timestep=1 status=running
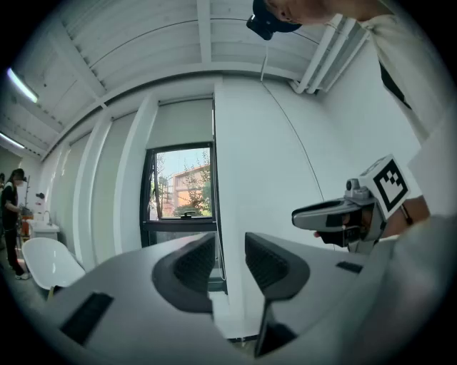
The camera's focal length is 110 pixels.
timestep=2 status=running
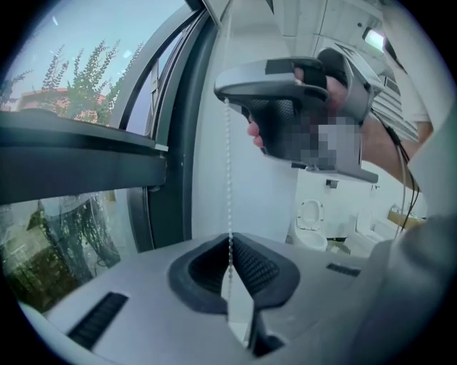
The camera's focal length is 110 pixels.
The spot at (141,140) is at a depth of 0.15 m.
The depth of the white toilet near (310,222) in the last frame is 1.19 m.
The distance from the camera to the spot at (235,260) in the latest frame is 0.09 m.
